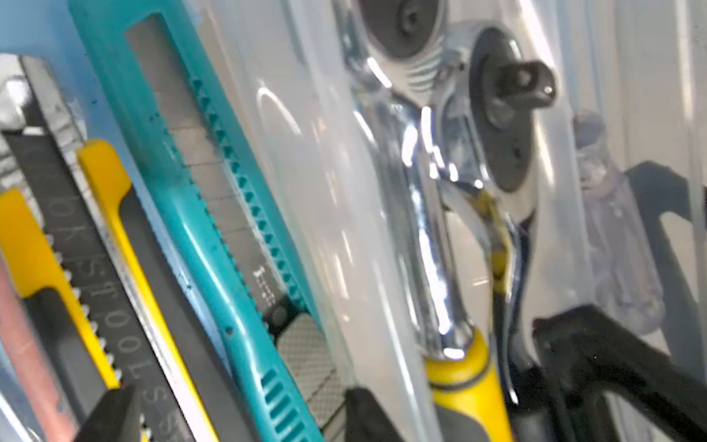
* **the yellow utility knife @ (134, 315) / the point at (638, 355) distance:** 4 inches
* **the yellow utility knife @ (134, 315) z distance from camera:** 5 inches
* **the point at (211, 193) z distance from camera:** 5 inches
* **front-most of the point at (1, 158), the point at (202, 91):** the point at (1, 158)
